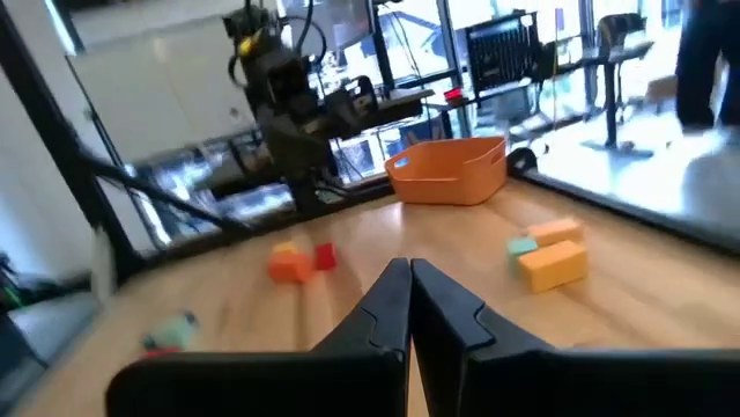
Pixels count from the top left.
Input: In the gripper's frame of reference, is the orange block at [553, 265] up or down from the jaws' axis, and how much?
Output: Down: 123 millimetres
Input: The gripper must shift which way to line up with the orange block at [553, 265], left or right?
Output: Right
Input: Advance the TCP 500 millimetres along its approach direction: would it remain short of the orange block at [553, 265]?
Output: No
